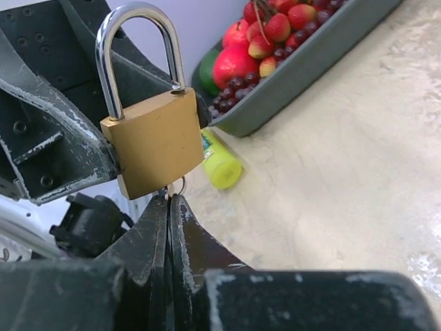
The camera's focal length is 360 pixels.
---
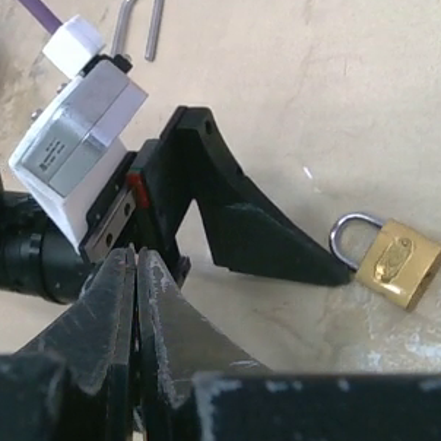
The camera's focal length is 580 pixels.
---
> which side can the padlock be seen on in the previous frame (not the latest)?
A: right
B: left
B: left
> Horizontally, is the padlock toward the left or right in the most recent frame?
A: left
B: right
B: right
